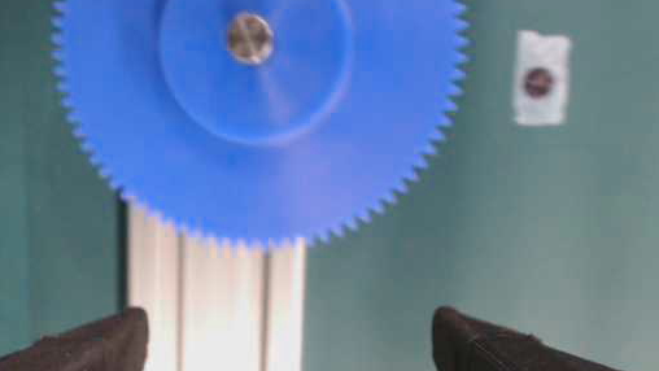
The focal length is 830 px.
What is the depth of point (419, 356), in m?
0.309
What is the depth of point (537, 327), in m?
0.307
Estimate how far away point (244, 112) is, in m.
0.235
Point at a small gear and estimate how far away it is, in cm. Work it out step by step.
Position in the image: (262, 117)
Opposite edges: (70, 117), (448, 117)
Size in pixels = 448 - 70 = 378 px
Actual size ~ 11.3 cm
Depth = focal length * actual size / size in pixels = 830 * 11.3 / 378 = 24.8 cm
